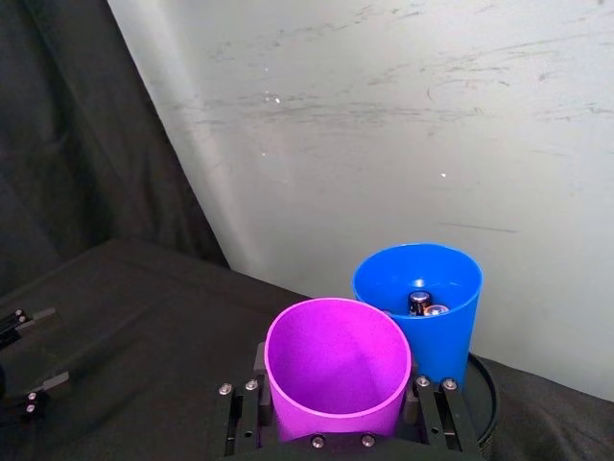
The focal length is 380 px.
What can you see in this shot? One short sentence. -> Two cups, one purple and one blue with a couple of small battery-like items inside, plus black gripper parts, dark cloth and a scuffed grey panel.
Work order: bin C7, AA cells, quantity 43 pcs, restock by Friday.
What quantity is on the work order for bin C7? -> 43 pcs
the depth at the blue cup seen at x=426, y=301? Use a full sentence. -> The picture puts the blue cup seen at x=426, y=301 at a depth of 22.3 centimetres.
the depth at the spot at pixel x=344, y=246? Use a full sentence. -> From where the picture was taken, the spot at pixel x=344, y=246 is about 84.1 centimetres away.
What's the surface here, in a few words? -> Black cloth-covered surface
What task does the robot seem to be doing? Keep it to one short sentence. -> The gripper seems to be holding the purple cup next to the blue one, maybe to move it or pour from it.
How distant is the spot at pixel x=497, y=277 from the spot at pixel x=521, y=291? Reply in plain English. -> Straight-line distance, the spot at pixel x=521, y=291 to the spot at pixel x=497, y=277: 4.3 centimetres.
what is distance between the spot at pixel x=67, y=380 and the blue cup seen at x=426, y=301
Use a full sentence. -> The distance separating the spot at pixel x=67, y=380 and the blue cup seen at x=426, y=301 is roughly 29.3 centimetres.
